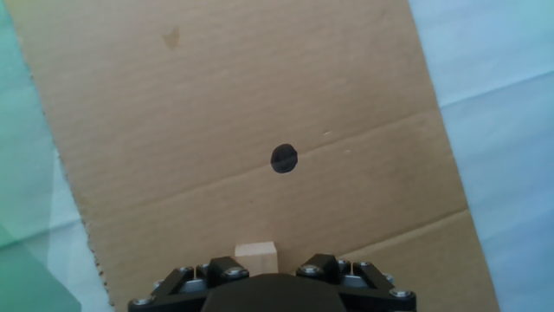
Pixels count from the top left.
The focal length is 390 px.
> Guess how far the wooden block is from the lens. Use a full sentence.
From where the picture was taken, the wooden block is about 27.8 cm away.
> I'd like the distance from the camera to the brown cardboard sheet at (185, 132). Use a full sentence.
The brown cardboard sheet at (185, 132) sits 29.2 cm from the camera.
